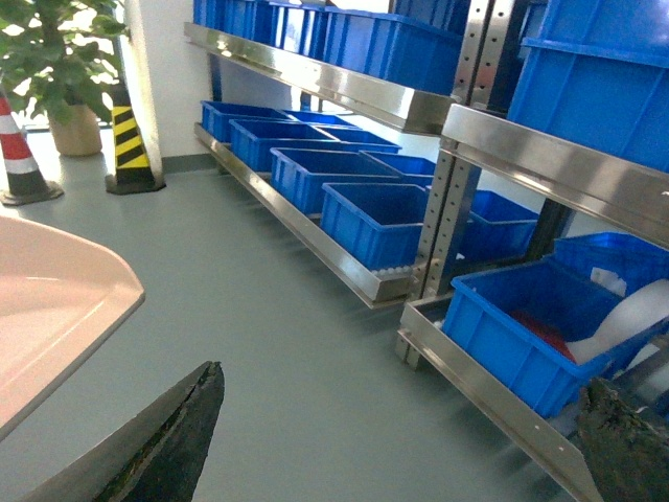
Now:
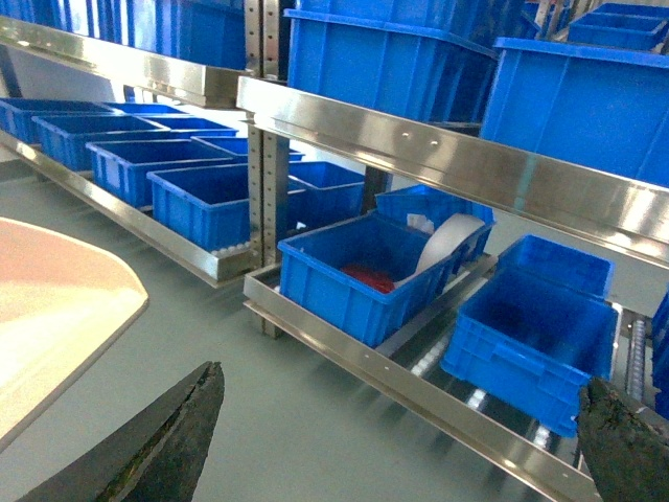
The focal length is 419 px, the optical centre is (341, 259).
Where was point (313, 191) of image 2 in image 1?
[481, 224]
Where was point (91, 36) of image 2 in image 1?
[300, 53]
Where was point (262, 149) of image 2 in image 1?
[450, 177]
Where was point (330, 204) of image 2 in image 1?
[495, 239]
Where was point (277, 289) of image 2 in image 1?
[438, 324]
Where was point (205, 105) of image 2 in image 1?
[403, 128]
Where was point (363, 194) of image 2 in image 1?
[532, 232]
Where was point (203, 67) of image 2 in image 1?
[411, 90]
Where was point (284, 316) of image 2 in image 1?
[442, 356]
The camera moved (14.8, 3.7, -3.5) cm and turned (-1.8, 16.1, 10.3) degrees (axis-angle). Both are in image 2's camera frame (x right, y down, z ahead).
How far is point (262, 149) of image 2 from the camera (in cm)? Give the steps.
Match in image 1: (450, 177)
Lens distortion: small
With the camera's turn undone = (450, 177) rotated by (1.8, -16.1, -10.3) degrees = (314, 158)
Disparity in x = 314 - 262 = 52 px
Pixels from centre = 314 - 341 = -27 px
Depth = (focal length * move right - pixels from centre * move ahead) / disparity = (419 * 14.8 - (-27) * (-3.5)) / 52 = (6201.2 - 94.5) / 52 = 6106.7 / 52 = 117.4 cm
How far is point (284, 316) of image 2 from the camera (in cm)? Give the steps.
Match in image 1: (442, 356)
Lens distortion: small
With the camera's turn undone = (442, 356) rotated by (1.8, -16.1, -10.3) degrees = (337, 331)
Disparity in x = 337 - 284 = 53 px
Pixels from centre = 337 - 341 = -4 px
Depth = (focal length * move right - pixels from centre * move ahead) / disparity = (419 * 14.8 - (-4) * (-3.5)) / 53 = (6201.2 - 14) / 53 = 6187.2 / 53 = 116.7 cm
